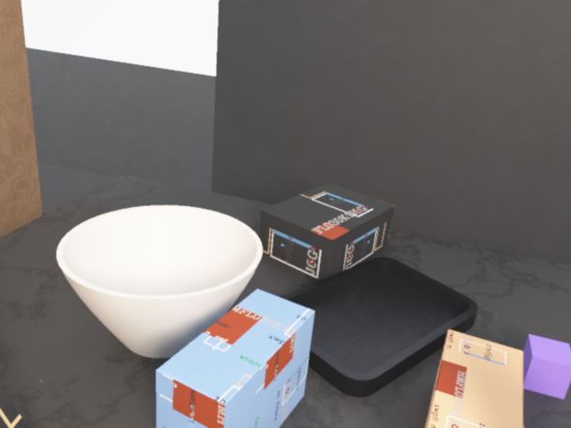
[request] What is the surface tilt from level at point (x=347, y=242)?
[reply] 90 degrees
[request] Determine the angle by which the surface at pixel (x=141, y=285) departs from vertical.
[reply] 31 degrees
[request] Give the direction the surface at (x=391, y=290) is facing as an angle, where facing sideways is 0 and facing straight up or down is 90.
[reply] 90 degrees
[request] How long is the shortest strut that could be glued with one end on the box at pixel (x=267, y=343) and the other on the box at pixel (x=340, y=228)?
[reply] 5.5 in
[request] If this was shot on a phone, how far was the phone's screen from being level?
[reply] 66 degrees
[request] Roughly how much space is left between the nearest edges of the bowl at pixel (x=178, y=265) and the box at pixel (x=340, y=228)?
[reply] 3.4 in
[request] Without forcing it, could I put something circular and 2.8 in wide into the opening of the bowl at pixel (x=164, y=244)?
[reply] Yes
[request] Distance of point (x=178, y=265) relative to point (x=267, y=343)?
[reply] 6.5 in
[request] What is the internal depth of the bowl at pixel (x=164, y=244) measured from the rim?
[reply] 2.8 in
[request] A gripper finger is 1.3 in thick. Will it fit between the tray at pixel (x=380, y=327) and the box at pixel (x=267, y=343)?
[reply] No
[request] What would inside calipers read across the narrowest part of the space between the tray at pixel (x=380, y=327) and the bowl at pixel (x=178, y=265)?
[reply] 1.2 in
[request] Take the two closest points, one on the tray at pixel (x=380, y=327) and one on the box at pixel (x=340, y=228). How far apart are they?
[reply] 0.3 in
